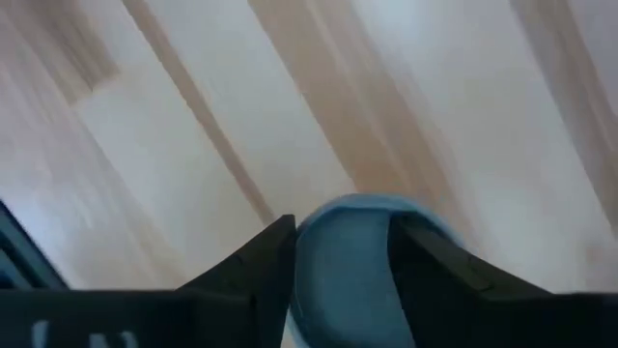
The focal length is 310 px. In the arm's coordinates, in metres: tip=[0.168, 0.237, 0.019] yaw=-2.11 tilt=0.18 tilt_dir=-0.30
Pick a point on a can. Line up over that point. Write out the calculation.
Can: at (352, 261)
Spot straight below the gripper: (343, 229)
Gap right in the image ≈ 0.003 m
Gap up in the image ≈ -0.011 m
Image right, in the arm's axes = (cos(yaw), sin(yaw)) = (cos(-2.11), sin(-2.11)) = (-0.513, -0.858)
Image up, in the arm's axes = (-sin(yaw), cos(yaw)) = (0.858, -0.513)
Move = gap right × image right + gap up × image up = 0.003 × (-0.513, -0.858) + (-0.011) × (0.858, -0.513) = (-0.011, 0.003) m
Target = tip + move = (0.168, 0.237) + (-0.011, 0.003) = (0.157, 0.240) m
Length of the move = √((-0.011)² + 0.003²) = 0.011 m
Lined up before moving (within 0.02 m)? 0.011 < 0.02, so yes
